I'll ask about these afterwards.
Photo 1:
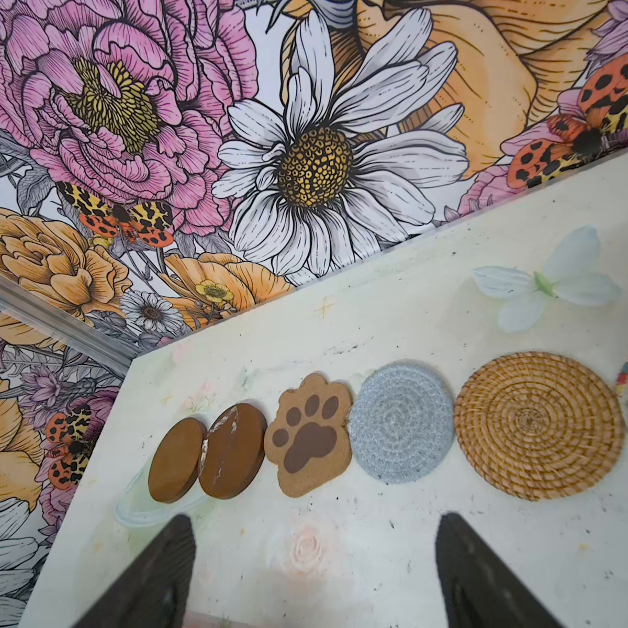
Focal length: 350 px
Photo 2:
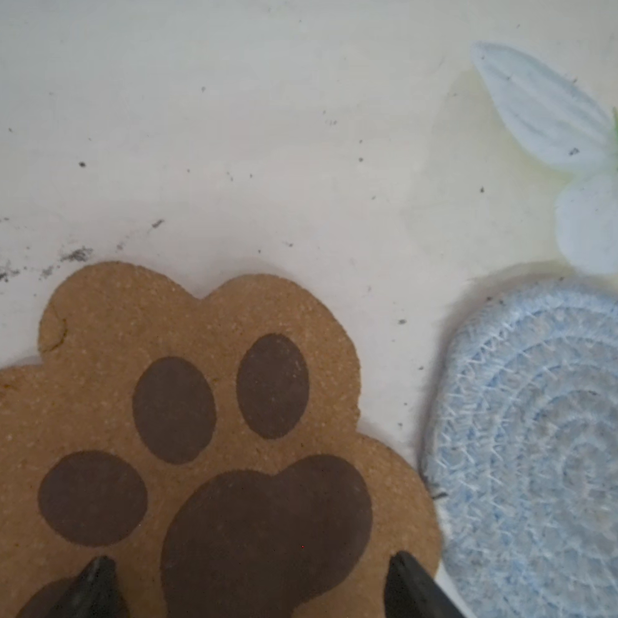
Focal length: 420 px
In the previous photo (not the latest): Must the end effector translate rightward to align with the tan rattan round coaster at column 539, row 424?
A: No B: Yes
B: Yes
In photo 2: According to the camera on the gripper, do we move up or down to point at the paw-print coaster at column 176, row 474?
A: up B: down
A: up
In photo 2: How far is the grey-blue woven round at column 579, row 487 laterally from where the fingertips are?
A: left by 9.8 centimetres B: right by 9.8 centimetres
B: right by 9.8 centimetres
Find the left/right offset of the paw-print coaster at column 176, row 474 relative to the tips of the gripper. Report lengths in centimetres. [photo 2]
left by 1.8 centimetres
